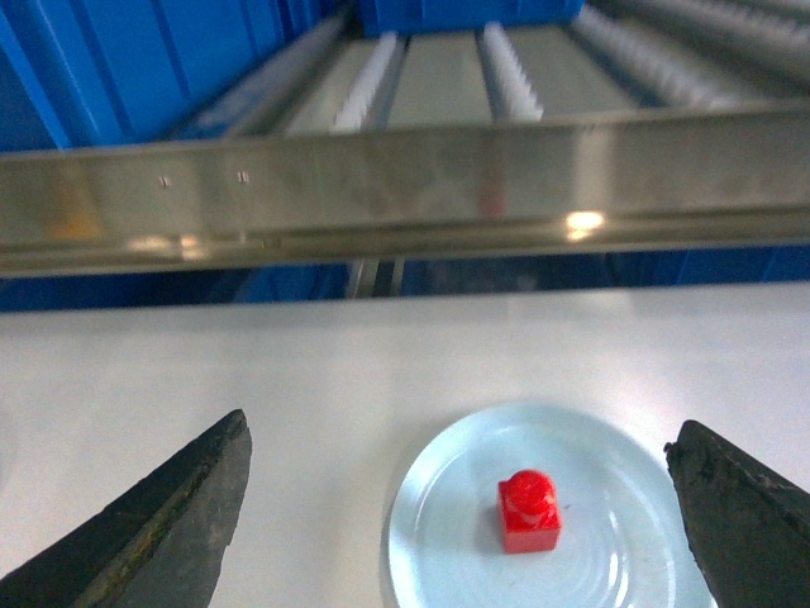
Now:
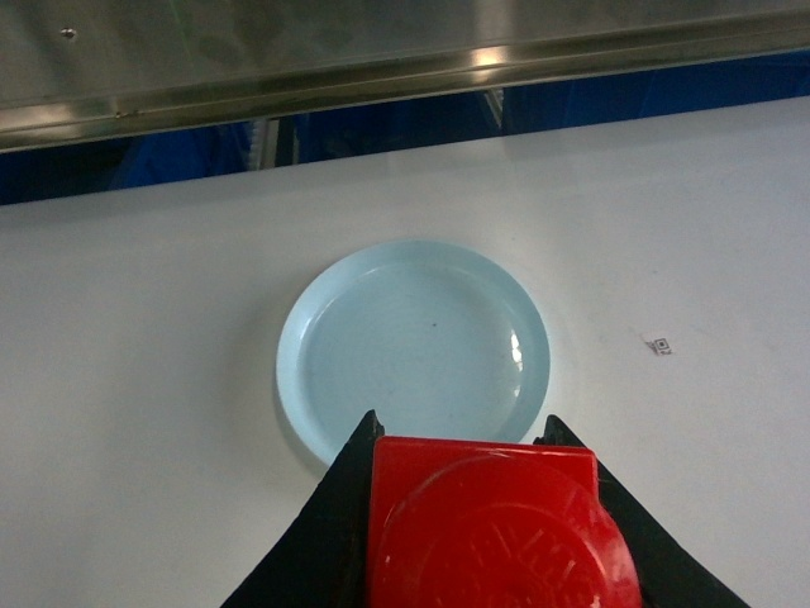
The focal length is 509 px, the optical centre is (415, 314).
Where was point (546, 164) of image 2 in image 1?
[679, 323]
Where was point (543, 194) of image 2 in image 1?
[678, 357]
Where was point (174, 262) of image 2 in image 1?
[286, 385]
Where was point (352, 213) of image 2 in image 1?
[469, 355]
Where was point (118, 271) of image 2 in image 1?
[232, 387]
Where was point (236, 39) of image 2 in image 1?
[387, 190]
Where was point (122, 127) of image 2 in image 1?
[265, 255]
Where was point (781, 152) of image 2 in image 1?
out of view
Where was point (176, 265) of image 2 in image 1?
[288, 388]
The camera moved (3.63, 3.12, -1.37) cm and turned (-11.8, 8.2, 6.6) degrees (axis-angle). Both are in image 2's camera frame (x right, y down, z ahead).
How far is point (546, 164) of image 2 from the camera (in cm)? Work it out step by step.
Same point in image 1: (679, 323)
Lens distortion: small
Corrected for the turn = (679, 323) rotated by (11.8, -8.2, -6.6) degrees = (591, 194)
Disparity in x = 591 - 546 = 45 px
Pixels from centre = 591 - 415 = 176 px
Depth = (focal length * move right - pixels from centre * move ahead) / disparity = (509 * 3.63 - 176 * (-1.37)) / 45 = (1847.67 - (-241.12)) / 45 = 2088.79 / 45 = 46.4 cm
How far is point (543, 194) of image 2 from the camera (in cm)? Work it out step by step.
Same point in image 1: (678, 357)
Lens distortion: small
Corrected for the turn = (678, 357) rotated by (11.8, -8.2, -6.6) degrees = (591, 227)
Disparity in x = 591 - 543 = 48 px
Pixels from centre = 591 - 415 = 176 px
Depth = (focal length * move right - pixels from centre * move ahead) / disparity = (509 * 3.63 - 176 * (-1.37)) / 48 = (1847.67 - (-241.12)) / 48 = 2088.79 / 48 = 43.5 cm
